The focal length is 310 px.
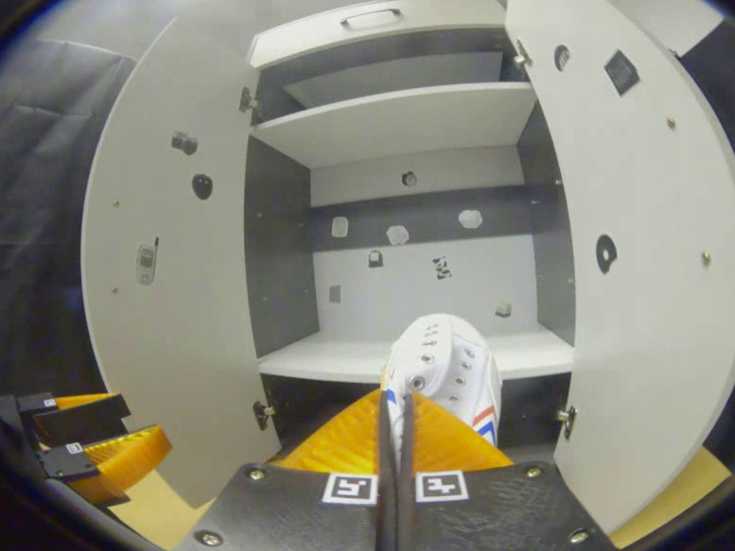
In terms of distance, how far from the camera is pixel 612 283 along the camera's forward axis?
0.217 meters

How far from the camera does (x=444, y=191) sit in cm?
63.4

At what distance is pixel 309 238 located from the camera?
0.705 m

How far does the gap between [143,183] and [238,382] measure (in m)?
0.330

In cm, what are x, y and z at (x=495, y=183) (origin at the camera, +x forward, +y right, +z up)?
(59.8, 28.0, 23.0)

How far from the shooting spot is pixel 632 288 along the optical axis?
181mm

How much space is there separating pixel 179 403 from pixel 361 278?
19.65 inches

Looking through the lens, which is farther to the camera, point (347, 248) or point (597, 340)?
point (347, 248)

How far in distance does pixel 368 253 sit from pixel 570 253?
440 mm

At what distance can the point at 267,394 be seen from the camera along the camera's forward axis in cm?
45.8

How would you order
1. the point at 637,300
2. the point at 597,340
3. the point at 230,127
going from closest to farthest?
the point at 637,300
the point at 597,340
the point at 230,127

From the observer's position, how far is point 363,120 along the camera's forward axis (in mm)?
469

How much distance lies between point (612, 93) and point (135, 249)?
48.0 centimetres

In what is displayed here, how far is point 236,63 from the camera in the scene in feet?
1.195

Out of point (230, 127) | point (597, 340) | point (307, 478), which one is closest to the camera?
point (307, 478)

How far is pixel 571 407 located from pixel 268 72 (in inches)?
32.47

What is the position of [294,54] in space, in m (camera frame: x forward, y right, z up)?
(0.415, -0.152, 0.469)

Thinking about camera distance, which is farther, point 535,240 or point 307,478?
point 535,240

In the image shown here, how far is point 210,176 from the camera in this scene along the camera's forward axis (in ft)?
1.202

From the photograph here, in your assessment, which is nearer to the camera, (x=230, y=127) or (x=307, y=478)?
(x=307, y=478)

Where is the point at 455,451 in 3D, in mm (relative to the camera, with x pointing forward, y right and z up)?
(86, 29, -70)

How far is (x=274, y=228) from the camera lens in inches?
21.98

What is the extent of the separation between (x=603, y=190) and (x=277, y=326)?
55.4 centimetres
